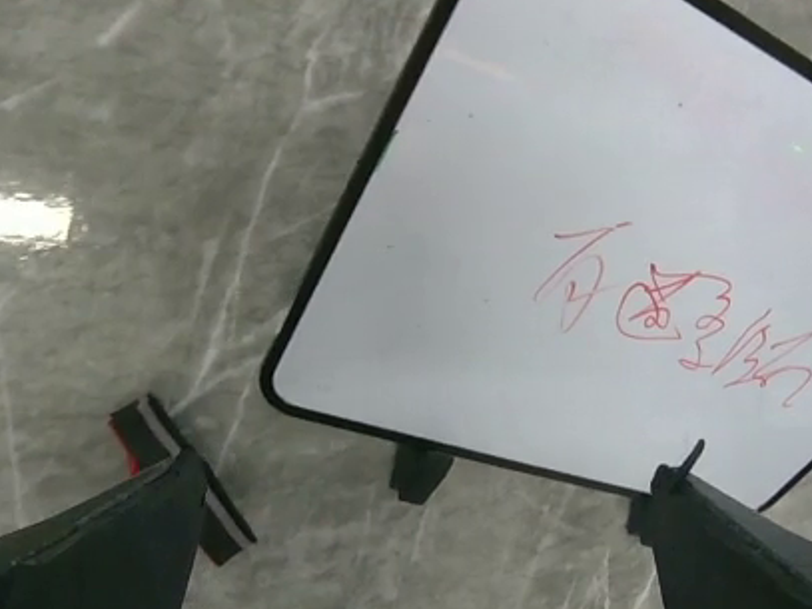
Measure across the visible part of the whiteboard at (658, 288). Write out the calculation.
Actual size ≈ 20.9 cm
Endpoints: (565, 477), (781, 44)
Apparent size = √((781 − 565)² + (477 − 44)²) = 484 px
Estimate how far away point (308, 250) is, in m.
0.348
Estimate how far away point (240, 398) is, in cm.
33.9
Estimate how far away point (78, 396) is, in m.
0.310
